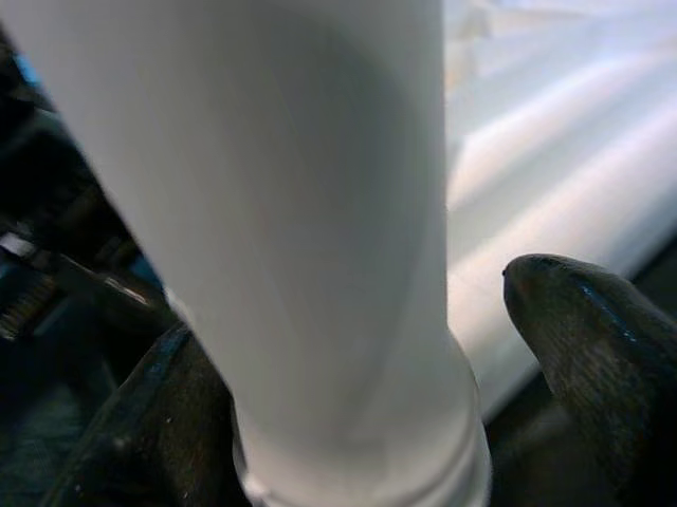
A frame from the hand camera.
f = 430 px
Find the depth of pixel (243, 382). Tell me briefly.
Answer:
It's roughly 7 cm from the lens.
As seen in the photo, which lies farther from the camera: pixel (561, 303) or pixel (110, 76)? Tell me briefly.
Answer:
It would be pixel (561, 303).
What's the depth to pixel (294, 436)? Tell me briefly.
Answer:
The depth is 6 cm.
